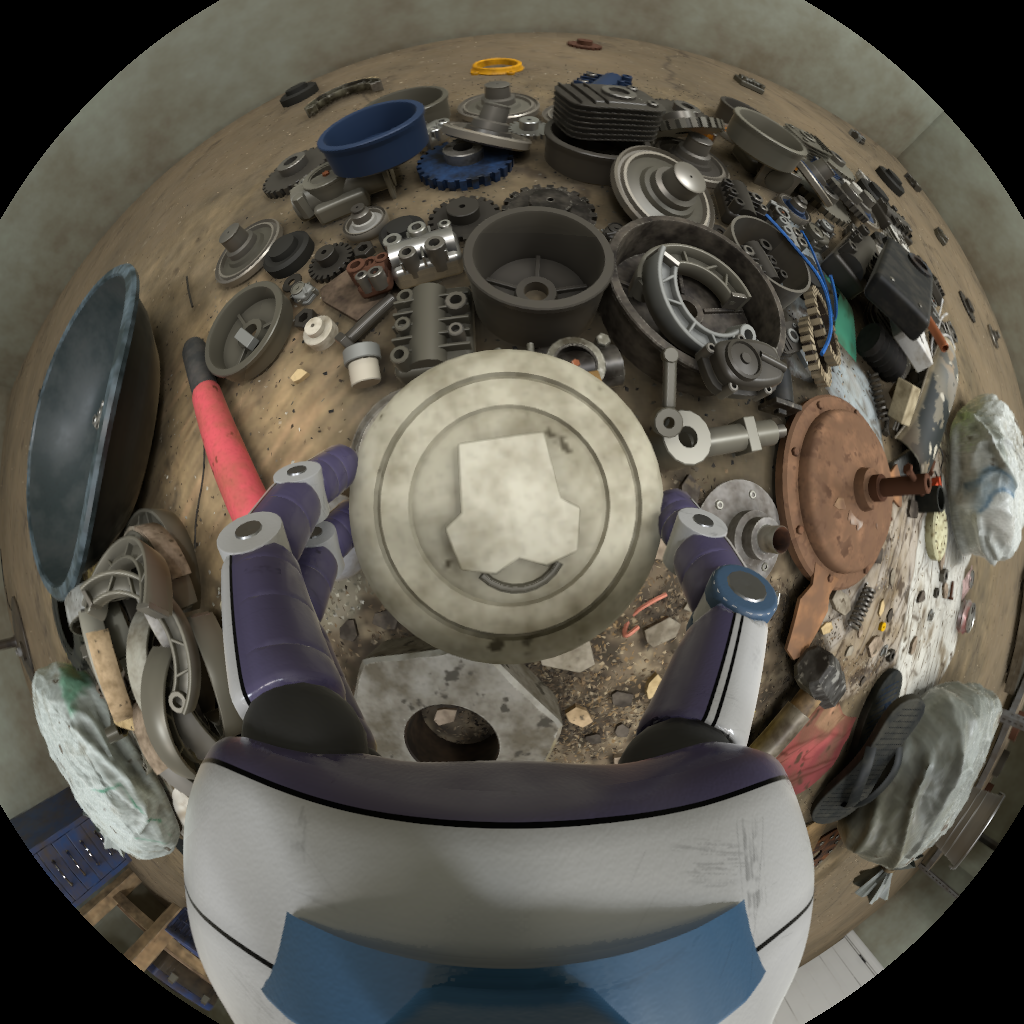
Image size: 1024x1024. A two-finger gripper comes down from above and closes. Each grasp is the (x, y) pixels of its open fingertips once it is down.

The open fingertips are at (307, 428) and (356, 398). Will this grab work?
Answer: No

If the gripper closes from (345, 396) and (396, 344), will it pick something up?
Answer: Yes

